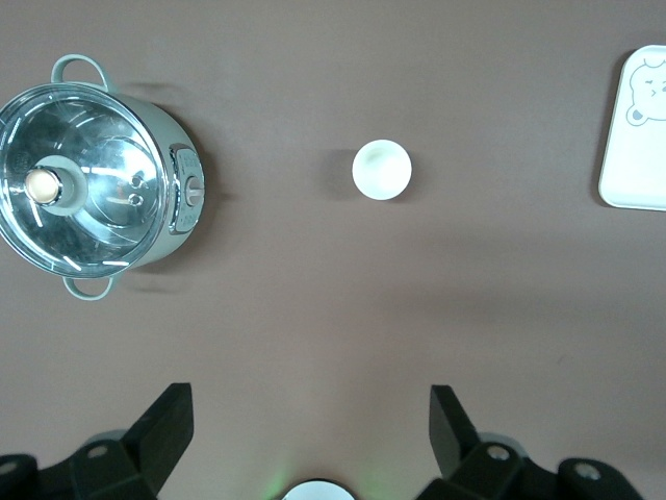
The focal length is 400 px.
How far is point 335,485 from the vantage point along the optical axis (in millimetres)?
699

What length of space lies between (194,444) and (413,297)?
0.469 metres

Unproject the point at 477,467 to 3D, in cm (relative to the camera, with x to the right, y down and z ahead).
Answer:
(3.5, 5.3, 9.9)

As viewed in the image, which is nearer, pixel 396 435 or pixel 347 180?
pixel 347 180

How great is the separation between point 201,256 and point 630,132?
669 mm

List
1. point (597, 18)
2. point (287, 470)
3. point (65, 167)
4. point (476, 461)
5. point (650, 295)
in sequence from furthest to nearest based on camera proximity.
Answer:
point (287, 470) > point (650, 295) > point (597, 18) > point (65, 167) > point (476, 461)

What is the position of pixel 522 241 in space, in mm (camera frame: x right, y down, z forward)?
(287, -21, 617)

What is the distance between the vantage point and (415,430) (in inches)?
27.03

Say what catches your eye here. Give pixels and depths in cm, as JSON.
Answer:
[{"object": "grey pot", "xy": [95, 177], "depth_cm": 55.4}, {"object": "cream bear tray", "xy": [637, 156], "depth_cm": 57.9}]

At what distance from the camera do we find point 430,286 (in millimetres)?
638

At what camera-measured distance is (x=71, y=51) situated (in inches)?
23.59

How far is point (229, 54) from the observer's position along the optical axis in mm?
589

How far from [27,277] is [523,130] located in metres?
0.828

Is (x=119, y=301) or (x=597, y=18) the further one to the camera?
(x=119, y=301)

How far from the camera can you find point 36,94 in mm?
479

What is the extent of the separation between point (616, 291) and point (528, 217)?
0.186 metres

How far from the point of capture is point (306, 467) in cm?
71.1

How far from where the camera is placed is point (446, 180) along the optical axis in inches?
23.90
